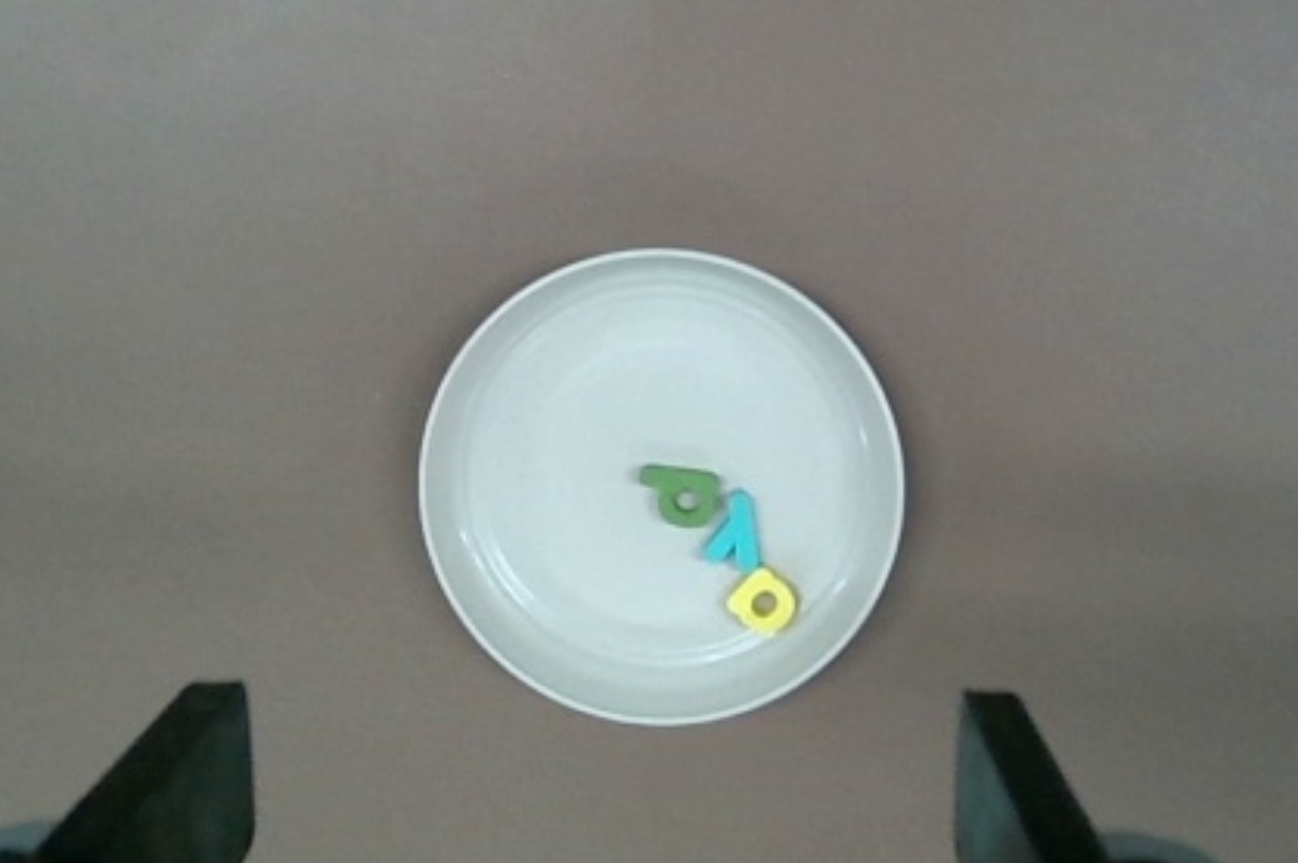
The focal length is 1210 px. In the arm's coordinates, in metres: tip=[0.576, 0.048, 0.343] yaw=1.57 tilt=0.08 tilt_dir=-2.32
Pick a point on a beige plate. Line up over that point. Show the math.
Beige plate: pixel (517, 467)
Going straight down, the gripper lands at: (711, 377)
Gap right in the picture ≈ -0.082 m
Gap up in the picture ≈ -0.038 m
Picture right, in the arm's axes = (cos(yaw), sin(yaw)) = (cos(1.57), sin(1.57)) = (0.001, 1.000)
Picture up, in the arm's axes = (-sin(yaw), cos(yaw)) = (-1.000, 0.001)
Move = gap right × picture right + gap up × picture up = -0.082 × (0.001, 1.000) + (-0.038) × (-1.000, 0.001) = (0.038, -0.082) m
Target = tip + move = (0.576, 0.048) + (0.038, -0.082) = (0.614, -0.034) m
Distance to move = √(0.038² + (-0.082)²) = 0.090 m
Already lined up (within 0.02 m)? 0.090 ≥ 0.02, so no
